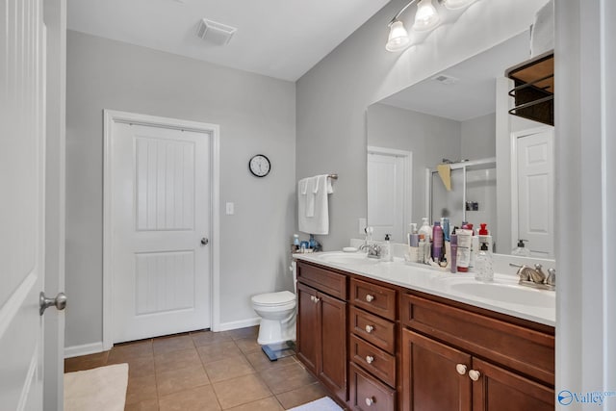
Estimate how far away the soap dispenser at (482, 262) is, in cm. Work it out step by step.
Endpoints: (484, 242), (483, 282)
Physical size ≈ 18.0 cm
Size in pixels = sqrt((484 - 483)^2 + (282 - 242)^2) = 40 px
Focal length ≈ 310 px
Depth = focal length * physical size / size in pixels = 310 * 18.0 / 40 = 139.5 cm
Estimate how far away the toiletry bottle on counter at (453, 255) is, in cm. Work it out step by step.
Endpoints: (453, 232), (454, 272)
Physical size ≈ 20.8 cm
Size in pixels = sqrt((454 - 453)^2 + (272 - 232)^2) = 40 px
Depth = focal length * physical size / size in pixels = 310 * 20.8 / 40 = 161.2 cm
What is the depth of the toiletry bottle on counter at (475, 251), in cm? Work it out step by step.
Endpoints: (476, 234), (472, 269)
Physical size ≈ 17.5 cm
Size in pixels = sqrt((476 - 472)^2 + (269 - 234)^2) = 35 px
Depth = focal length * physical size / size in pixels = 310 * 17.5 / 35 = 155.0 cm
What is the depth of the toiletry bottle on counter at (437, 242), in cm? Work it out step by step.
Endpoints: (438, 221), (437, 262)
Physical size ≈ 22.8 cm
Size in pixels = sqrt((438 - 437)^2 + (262 - 221)^2) = 41 px
Depth = focal length * physical size / size in pixels = 310 * 22.8 / 41 = 172.4 cm
